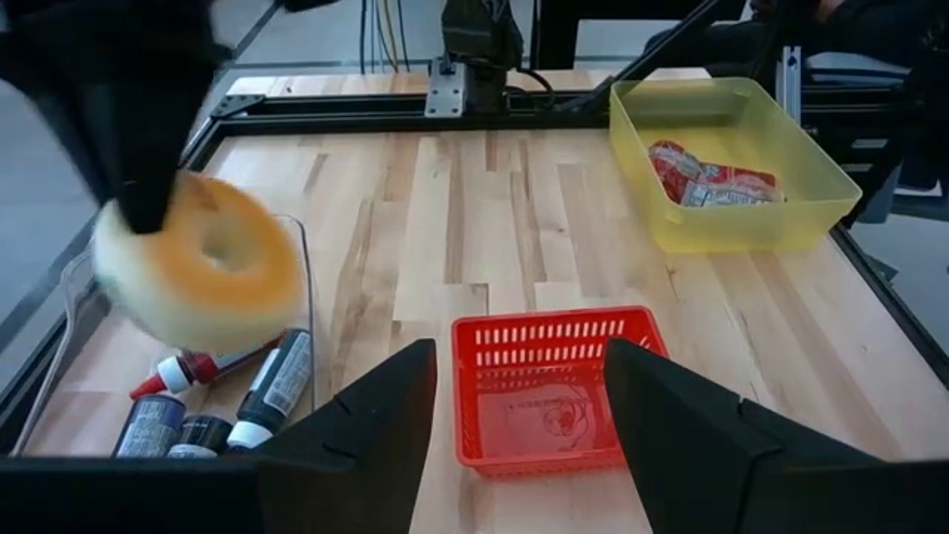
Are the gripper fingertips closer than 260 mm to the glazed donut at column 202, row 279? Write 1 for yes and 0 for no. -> 1
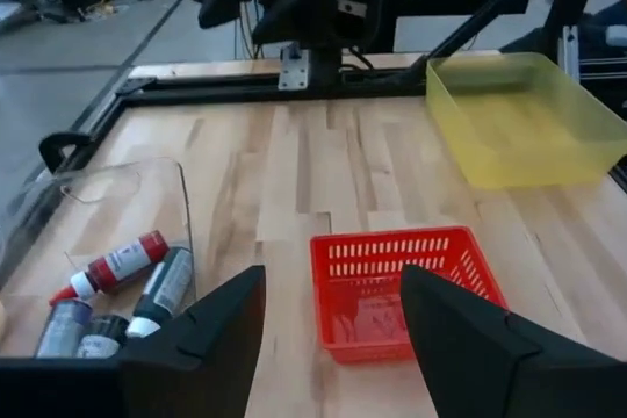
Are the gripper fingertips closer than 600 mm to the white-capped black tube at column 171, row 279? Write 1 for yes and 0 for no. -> 1
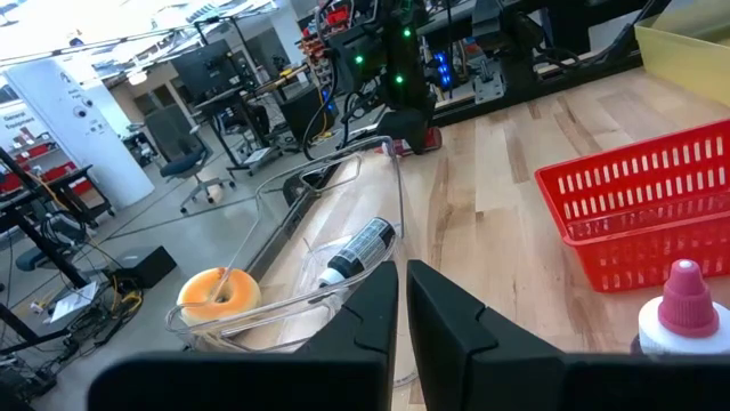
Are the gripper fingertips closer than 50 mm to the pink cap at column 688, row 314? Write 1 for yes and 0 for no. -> 0
